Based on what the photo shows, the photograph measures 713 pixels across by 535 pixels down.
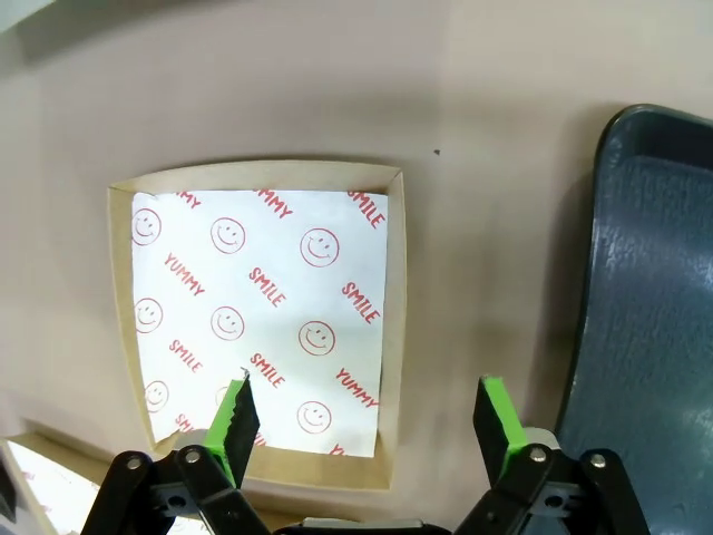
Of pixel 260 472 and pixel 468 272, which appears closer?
pixel 468 272

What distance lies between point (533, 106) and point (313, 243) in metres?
0.12

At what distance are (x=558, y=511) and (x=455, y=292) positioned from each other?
0.11 meters

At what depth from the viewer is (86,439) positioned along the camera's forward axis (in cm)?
23.8

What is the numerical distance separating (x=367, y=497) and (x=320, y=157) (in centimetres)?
18.6

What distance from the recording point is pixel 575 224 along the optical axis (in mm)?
163

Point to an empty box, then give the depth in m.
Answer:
(262, 302), 0.191 m

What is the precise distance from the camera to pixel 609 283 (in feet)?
0.53

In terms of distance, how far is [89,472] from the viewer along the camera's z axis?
0.728ft

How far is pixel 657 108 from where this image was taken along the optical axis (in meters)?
0.12

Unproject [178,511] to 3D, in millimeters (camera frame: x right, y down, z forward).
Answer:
(-47, 62, 87)

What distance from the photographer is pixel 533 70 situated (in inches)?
5.93

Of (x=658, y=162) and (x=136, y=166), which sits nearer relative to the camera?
(x=658, y=162)

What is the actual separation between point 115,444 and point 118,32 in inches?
10.42

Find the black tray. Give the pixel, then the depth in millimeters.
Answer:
(657, 336), 163 millimeters

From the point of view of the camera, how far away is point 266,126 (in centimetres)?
17.2

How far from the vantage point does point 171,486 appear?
0.08m

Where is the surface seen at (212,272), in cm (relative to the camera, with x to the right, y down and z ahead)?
(-7.1, -0.2, 19.1)
